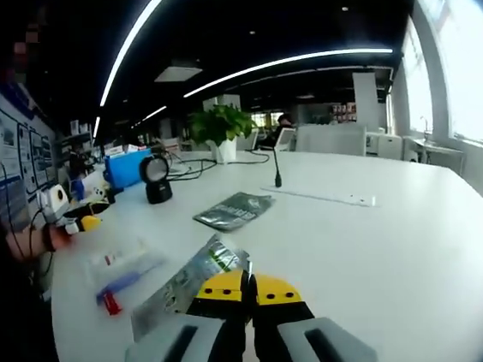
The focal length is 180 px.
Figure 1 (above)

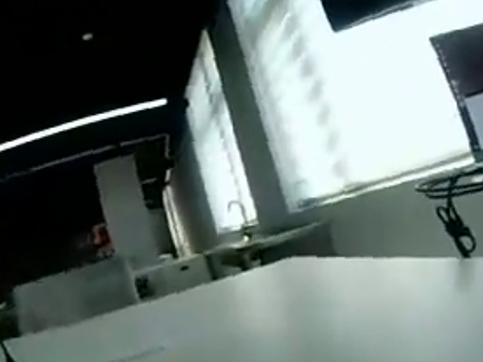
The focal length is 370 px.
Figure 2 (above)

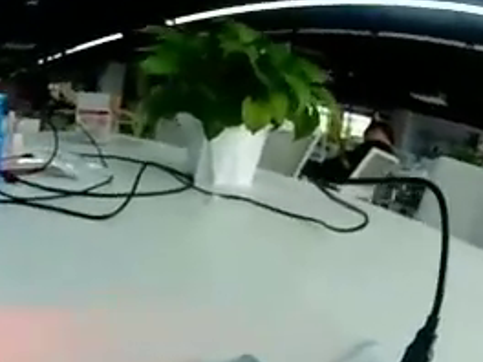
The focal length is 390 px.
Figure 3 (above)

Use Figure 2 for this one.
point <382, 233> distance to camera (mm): 1396
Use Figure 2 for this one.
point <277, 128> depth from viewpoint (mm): 2212
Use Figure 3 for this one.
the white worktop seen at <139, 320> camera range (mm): 224
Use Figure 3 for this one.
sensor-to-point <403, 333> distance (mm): 262
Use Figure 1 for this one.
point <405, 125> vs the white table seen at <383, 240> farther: point <405, 125>
